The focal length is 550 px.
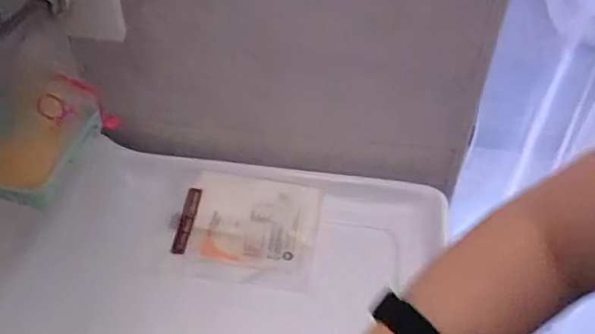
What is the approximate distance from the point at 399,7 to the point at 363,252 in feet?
0.916

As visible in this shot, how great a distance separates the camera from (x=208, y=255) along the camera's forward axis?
2.138 ft

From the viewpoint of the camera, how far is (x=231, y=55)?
651mm

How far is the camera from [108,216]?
644 mm

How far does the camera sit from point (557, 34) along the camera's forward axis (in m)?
0.730

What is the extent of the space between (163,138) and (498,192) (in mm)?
503

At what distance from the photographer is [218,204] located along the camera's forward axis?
0.681m

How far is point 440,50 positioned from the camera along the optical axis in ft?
2.052

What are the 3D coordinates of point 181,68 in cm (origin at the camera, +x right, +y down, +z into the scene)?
(-14.1, -11.9, 67.0)

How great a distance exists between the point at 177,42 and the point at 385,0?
0.806ft

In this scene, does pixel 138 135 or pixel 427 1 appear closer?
pixel 427 1

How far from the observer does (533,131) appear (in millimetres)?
806

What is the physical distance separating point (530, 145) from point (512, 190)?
0.074 metres

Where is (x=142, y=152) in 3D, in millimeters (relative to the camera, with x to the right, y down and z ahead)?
(-206, -20, 732)

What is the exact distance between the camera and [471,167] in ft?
2.744

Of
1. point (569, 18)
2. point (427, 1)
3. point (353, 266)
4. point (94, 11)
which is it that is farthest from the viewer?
point (569, 18)

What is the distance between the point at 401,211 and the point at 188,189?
268 mm

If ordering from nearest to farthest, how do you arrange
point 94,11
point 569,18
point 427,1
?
1. point 94,11
2. point 427,1
3. point 569,18

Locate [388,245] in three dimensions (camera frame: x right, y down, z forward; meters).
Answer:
(0.109, 0.094, 0.661)

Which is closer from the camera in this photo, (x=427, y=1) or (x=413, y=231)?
(x=427, y=1)

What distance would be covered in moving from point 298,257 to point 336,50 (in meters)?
0.244

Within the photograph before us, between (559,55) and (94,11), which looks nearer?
(94,11)

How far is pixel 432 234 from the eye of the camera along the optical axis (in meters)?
0.659
